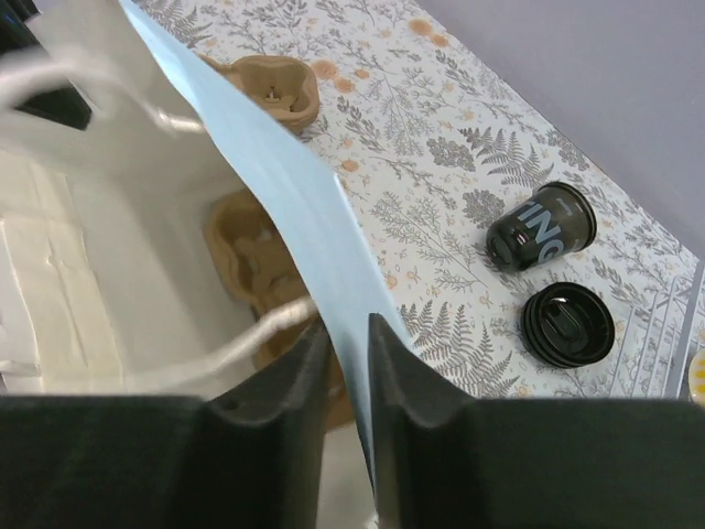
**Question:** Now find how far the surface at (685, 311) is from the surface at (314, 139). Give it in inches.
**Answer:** Around 20.4 inches

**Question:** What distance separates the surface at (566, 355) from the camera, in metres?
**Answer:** Around 0.439 metres

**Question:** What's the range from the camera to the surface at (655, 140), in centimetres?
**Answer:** Around 56.8 centimetres

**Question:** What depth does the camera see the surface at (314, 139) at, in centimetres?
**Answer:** Around 56.3 centimetres

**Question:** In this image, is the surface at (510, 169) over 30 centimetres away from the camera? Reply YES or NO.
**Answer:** YES

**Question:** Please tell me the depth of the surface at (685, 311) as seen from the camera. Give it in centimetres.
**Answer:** Around 53.8 centimetres

